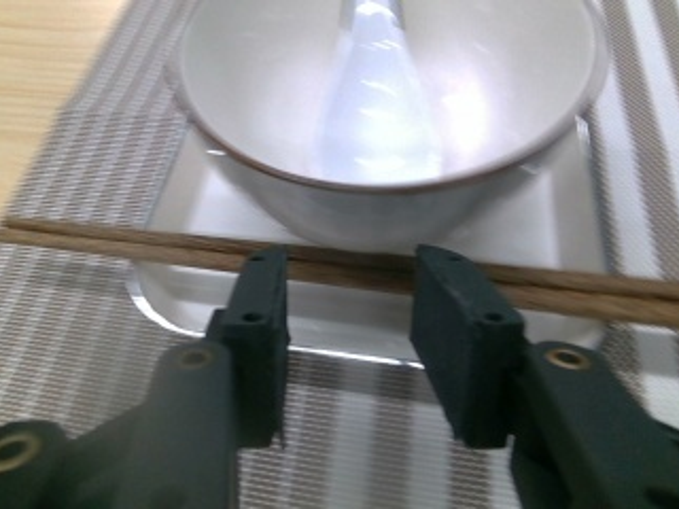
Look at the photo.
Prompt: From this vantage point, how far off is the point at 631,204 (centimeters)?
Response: 17.6 cm.

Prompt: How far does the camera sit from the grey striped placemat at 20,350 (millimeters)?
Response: 157 mm.

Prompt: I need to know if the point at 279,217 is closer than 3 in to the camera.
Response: No.

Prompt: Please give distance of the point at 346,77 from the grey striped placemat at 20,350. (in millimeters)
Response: 150 mm.

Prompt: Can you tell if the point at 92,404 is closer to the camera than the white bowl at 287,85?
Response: Yes.

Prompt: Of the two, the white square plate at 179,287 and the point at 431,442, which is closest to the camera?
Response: The point at 431,442.

